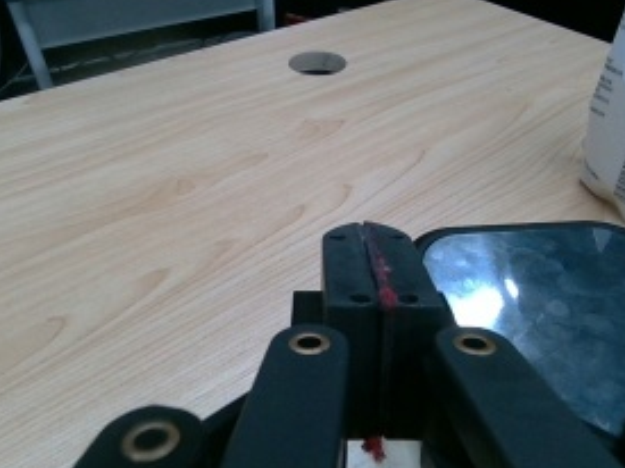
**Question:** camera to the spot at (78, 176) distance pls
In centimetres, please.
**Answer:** 30.0 cm, roughly.

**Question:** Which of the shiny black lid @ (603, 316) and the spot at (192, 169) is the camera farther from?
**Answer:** The spot at (192, 169) is farther.

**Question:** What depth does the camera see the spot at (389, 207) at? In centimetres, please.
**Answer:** Roughly 28.1 cm.

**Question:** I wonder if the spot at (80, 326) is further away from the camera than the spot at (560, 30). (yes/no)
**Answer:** No

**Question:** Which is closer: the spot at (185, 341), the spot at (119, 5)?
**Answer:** The spot at (185, 341) is closest.

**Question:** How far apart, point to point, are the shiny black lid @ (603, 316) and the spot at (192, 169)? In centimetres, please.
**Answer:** About 24.4 cm.

